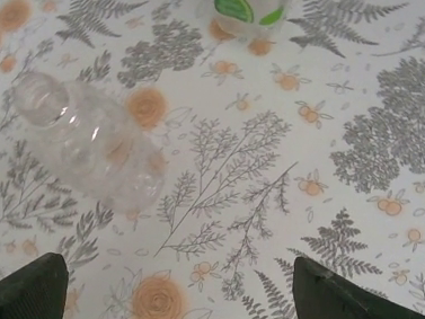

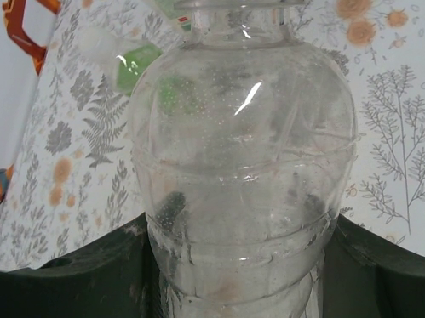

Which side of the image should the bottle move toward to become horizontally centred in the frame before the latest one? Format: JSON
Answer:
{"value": "right"}
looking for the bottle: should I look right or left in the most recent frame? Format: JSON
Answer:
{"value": "left"}
